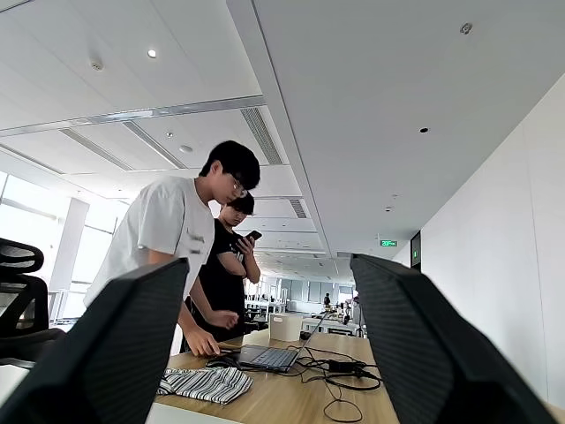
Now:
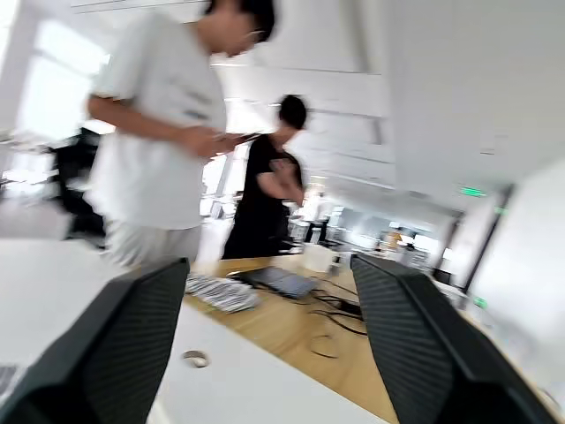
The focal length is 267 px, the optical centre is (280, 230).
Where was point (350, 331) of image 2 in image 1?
[356, 390]
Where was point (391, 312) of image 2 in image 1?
on the gripper
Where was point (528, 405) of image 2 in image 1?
on the gripper
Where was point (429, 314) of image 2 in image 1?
on the gripper
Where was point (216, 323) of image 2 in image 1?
[218, 418]
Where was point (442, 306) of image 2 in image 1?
on the gripper
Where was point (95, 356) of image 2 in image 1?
on the gripper
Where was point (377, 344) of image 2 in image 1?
on the gripper
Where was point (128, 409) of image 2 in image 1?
on the gripper
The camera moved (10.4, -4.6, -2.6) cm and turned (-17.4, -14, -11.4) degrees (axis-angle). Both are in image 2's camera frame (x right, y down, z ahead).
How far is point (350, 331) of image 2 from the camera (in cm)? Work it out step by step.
In image 1: (356, 390)
Lens distortion: small
Corrected for the turn = (356, 390) rotated by (17.4, 14, 11.4) degrees = (392, 320)
Parallax in x = 392 - 350 = 42 px
Pixels from centre = 392 - 280 = 112 px
Depth = (focal length × move right - pixels from centre × move ahead) / parallax = (267 × 10.4 - 112 × (-2.6)) / 42 = (2776.8 - (-291.2)) / 42 = 3068 / 42 = 73.0 cm
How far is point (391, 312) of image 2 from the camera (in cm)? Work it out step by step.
In image 1: it moves with the camera, so can't triangulate
Depth by eye ≈ 7.4 cm
